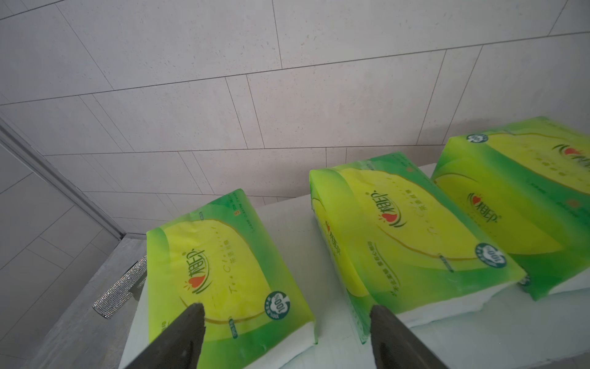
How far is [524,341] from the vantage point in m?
0.149

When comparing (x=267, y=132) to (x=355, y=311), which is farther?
(x=267, y=132)

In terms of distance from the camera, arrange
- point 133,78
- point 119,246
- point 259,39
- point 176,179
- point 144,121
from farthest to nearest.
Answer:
point 119,246, point 176,179, point 144,121, point 133,78, point 259,39

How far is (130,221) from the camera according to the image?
2.517ft

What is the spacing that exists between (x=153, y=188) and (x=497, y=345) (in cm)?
70.6

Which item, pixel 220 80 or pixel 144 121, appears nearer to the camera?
pixel 220 80

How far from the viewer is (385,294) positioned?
12.4 centimetres

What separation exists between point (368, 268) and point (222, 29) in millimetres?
335

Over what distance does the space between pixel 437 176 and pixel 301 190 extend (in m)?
0.284

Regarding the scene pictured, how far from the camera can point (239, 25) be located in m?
0.282

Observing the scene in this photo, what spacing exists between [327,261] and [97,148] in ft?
2.047

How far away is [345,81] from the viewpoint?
30.6 centimetres

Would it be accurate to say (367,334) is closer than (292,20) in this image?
Yes

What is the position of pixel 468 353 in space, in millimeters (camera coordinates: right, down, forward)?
(133, 106, 149)

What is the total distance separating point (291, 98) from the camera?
0.339 metres

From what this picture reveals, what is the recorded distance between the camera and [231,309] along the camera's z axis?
0.436 feet

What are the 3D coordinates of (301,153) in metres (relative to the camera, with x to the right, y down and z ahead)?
(0.031, -0.077, 0.411)

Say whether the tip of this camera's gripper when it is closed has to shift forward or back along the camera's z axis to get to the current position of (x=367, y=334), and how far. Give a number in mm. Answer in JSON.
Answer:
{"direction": "forward", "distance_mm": 48}

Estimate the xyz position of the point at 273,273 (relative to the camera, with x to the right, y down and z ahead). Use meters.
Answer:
(-0.009, 0.052, 0.147)

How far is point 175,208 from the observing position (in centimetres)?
64.4

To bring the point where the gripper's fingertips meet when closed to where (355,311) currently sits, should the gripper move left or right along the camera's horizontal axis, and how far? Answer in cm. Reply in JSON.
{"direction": "right", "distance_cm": 5.2}

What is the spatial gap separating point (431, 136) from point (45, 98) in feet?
2.523

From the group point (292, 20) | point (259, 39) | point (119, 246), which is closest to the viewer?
point (292, 20)

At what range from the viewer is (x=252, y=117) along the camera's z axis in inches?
14.80

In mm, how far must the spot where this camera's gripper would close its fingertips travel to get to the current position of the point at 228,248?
84

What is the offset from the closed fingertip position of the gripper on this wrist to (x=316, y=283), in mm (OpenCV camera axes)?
(29, 30, 106)
